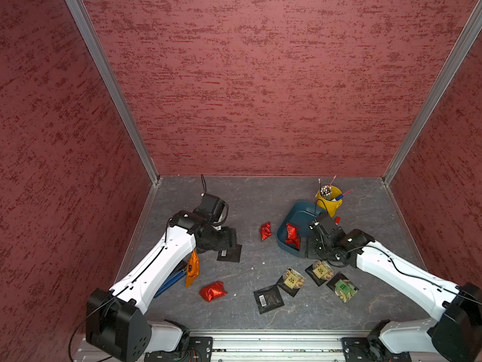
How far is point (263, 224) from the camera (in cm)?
105.7
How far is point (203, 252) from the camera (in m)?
0.728
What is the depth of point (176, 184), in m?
1.208
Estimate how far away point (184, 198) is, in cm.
115.1
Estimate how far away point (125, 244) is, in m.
1.020
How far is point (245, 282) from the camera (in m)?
0.897
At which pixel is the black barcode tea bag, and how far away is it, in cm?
(269, 298), 85.8 cm
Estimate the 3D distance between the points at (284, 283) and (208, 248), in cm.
35.7
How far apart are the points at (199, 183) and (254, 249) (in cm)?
45.9
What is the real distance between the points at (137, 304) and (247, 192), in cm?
80.4
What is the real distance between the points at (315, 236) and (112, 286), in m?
0.473
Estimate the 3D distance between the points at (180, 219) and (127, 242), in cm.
62.0
